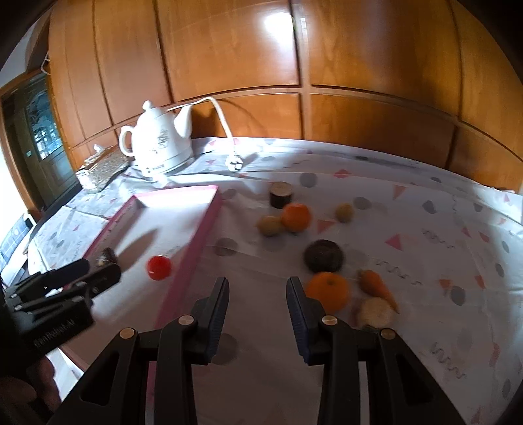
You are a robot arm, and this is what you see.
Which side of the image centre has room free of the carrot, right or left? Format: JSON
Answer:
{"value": "left"}
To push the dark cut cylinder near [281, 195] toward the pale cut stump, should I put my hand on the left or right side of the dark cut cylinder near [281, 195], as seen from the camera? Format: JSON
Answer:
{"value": "left"}
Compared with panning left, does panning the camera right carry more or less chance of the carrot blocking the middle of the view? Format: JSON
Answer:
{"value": "more"}
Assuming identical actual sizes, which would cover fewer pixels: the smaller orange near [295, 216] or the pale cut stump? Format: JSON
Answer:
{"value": "the smaller orange"}
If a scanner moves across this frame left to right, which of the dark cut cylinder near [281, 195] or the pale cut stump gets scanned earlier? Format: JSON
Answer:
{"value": "the dark cut cylinder"}
